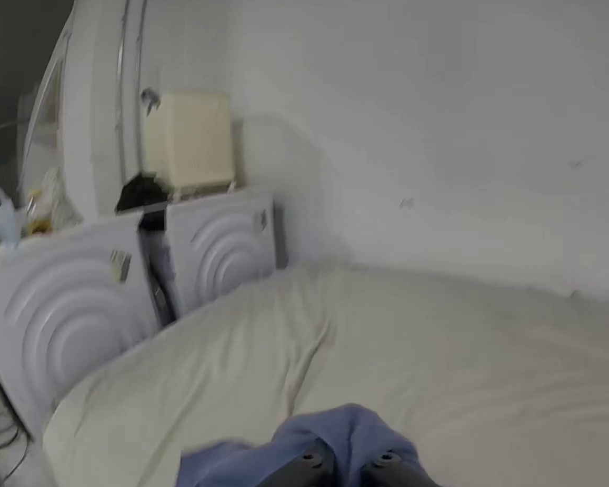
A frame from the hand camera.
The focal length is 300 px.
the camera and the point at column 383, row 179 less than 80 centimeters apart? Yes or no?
no

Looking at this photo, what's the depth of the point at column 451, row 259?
1.083 meters

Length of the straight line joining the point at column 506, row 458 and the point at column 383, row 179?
1.088 meters

